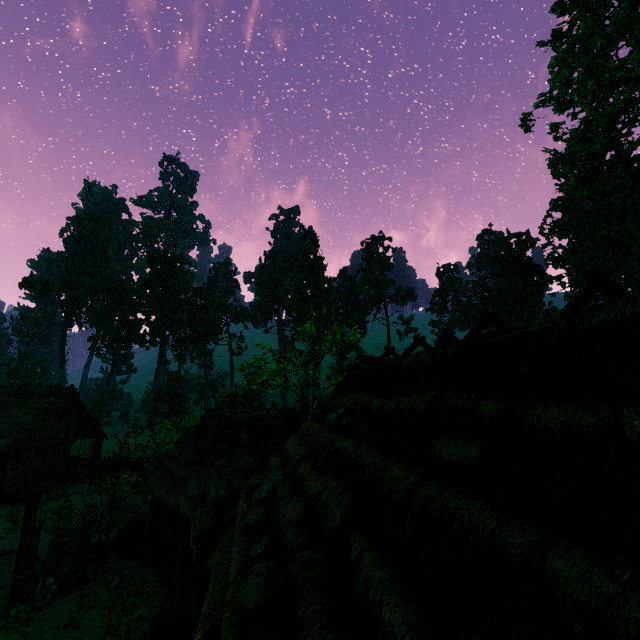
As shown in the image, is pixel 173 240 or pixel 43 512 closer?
pixel 43 512

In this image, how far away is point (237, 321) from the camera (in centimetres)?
5950

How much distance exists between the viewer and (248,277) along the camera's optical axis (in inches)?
2665

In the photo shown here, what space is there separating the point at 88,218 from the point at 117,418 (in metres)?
35.3

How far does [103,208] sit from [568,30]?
8341 centimetres

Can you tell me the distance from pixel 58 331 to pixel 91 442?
67984mm

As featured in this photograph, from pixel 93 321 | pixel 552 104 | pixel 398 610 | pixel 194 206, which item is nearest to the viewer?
pixel 398 610

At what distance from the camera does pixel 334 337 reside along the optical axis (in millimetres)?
24969

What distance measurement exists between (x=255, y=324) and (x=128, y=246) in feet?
125

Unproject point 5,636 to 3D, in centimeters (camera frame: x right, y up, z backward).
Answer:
(-933, -939, -949)

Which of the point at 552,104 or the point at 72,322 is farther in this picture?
the point at 72,322

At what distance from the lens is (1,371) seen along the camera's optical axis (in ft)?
232

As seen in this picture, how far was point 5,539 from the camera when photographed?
16.2m

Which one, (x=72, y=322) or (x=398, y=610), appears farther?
(x=72, y=322)

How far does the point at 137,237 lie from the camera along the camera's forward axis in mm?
72562

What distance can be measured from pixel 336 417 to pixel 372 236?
5469 cm

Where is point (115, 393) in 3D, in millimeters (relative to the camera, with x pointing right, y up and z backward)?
(-39083, -14047, -61156)

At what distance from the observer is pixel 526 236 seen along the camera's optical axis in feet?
135

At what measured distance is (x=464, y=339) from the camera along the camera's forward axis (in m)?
5.05

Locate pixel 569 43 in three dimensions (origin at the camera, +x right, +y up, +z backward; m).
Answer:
(24.69, 27.37, -31.67)

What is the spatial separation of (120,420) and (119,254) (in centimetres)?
3606

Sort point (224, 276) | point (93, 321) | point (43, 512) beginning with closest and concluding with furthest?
point (43, 512) < point (93, 321) < point (224, 276)

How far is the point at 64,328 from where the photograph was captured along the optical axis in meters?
51.7
